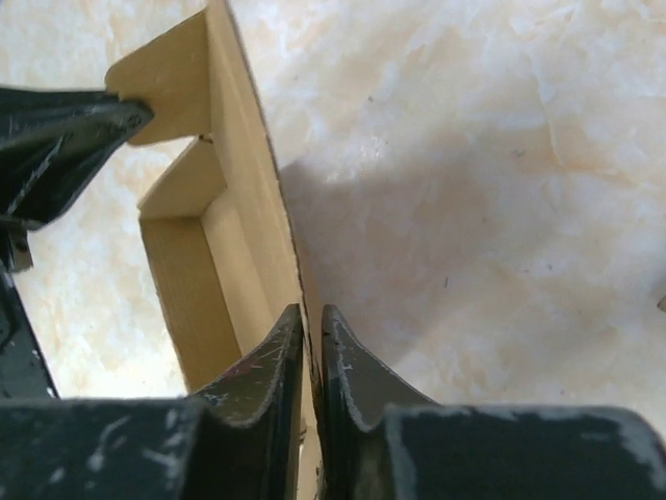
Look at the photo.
Range to pixel (333,214)? Answer in meters.
Answer: Approximately 0.31m.
Work out how far pixel (7,96) is from the camera's viewpoint. Answer in meters.
Answer: Approximately 0.18m.
Could you estimate how far pixel (649,24) is from the camera? Answer in meters.
Answer: Approximately 0.23m.
What's the depth of pixel (488,395) in this frame? Answer in meters.
Answer: Approximately 0.25m.
Give the depth of pixel (635,33) relative to the camera. Answer in meters.
Answer: Approximately 0.23m.
How far is pixel (387,256) from me, looking through this camera? Answer in meters.
Answer: Approximately 0.29m.
what is distance between pixel (7,96) and pixel (333,214)
Answer in meters.
Answer: Approximately 0.19m.
